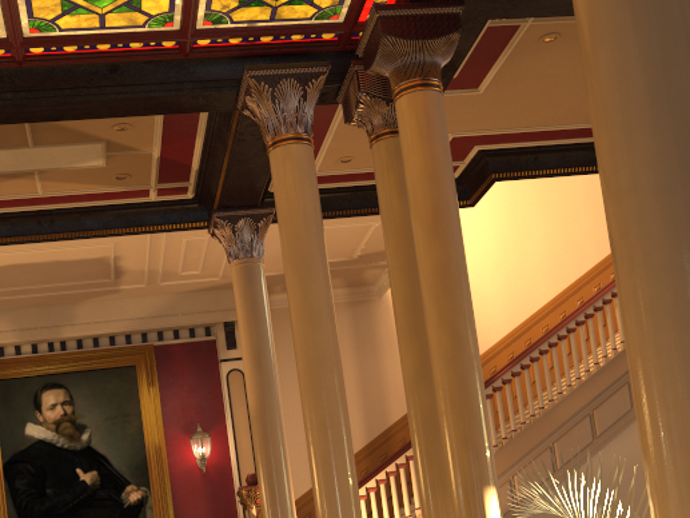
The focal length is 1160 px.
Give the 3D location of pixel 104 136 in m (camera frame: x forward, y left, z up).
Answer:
(10.88, 2.18, 1.06)

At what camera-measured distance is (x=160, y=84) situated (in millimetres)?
9488

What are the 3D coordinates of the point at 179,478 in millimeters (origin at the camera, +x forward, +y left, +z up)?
(16326, 2329, -3106)

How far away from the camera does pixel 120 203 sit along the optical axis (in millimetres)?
12518

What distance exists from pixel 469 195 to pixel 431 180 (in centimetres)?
499

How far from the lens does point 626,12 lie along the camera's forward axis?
352 centimetres

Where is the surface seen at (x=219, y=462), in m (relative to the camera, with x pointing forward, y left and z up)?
(16.50, 1.77, -2.90)

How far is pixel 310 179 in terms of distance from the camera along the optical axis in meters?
9.26

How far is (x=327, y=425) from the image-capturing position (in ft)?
28.5

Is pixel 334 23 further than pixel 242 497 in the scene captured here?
No

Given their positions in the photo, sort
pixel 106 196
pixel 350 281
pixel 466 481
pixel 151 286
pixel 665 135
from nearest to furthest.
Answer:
pixel 665 135 → pixel 466 481 → pixel 106 196 → pixel 151 286 → pixel 350 281

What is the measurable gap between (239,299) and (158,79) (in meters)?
3.29

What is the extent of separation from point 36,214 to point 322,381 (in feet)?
16.0

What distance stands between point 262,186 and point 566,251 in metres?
8.19

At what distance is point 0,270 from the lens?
47.6 feet

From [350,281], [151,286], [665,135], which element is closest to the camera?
[665,135]

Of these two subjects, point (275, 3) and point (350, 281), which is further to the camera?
point (350, 281)

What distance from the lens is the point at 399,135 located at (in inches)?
346

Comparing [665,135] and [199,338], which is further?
[199,338]

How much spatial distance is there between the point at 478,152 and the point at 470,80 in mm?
1832

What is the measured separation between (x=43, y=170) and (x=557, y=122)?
16.7ft

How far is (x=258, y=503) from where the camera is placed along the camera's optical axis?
12.8 metres

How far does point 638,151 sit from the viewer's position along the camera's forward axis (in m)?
3.43
